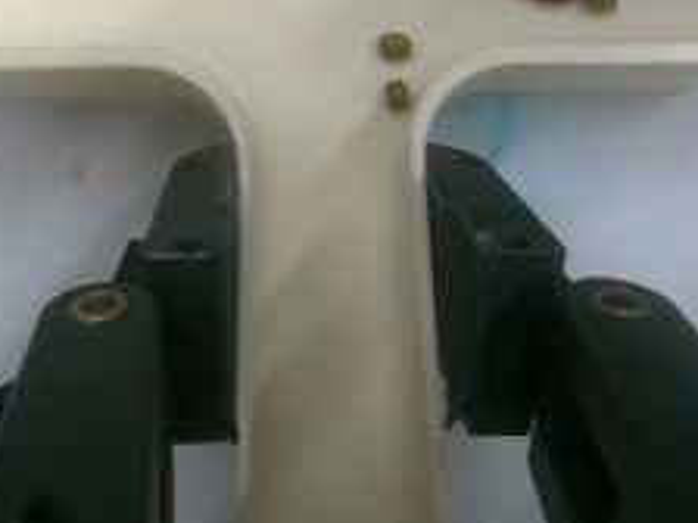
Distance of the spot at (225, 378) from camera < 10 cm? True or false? true
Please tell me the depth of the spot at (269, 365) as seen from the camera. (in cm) 9.6
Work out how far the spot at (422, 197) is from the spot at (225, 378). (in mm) 36
